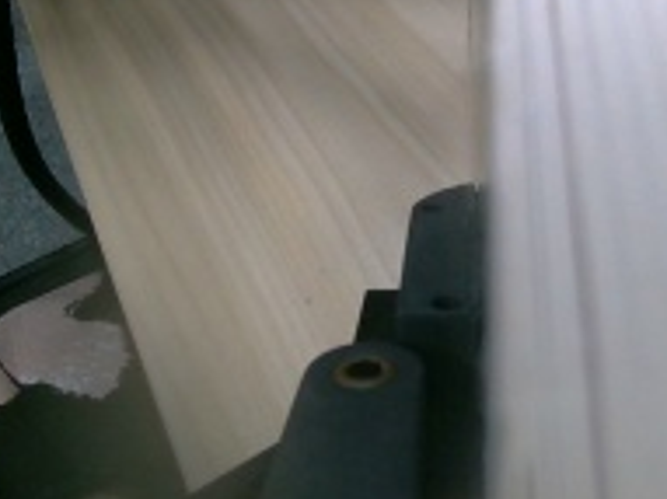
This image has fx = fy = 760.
Input: Find the distance between the surface at column 26, row 392 and the camera.
Output: Around 28.4 centimeters
Input: Depth to the surface at column 75, row 458, please.
Output: Around 26.3 centimeters
Input: Can you measure the surface at column 75, row 458 to the surface at column 459, row 256?
Output: Around 20.5 centimeters
Input: Farther one, the surface at column 347, row 305 or the surface at column 459, row 256?
Output: The surface at column 347, row 305
Input: Tell me the distance from the camera to the surface at column 85, row 75.
Output: Around 27.0 centimeters
Input: Report the point-to-point distance between the surface at column 326, row 186 and the surface at column 85, row 75.
Output: Around 11.1 centimeters
Input: How far is the surface at column 326, row 186 from where the picture was taken?
Output: Around 20.6 centimeters
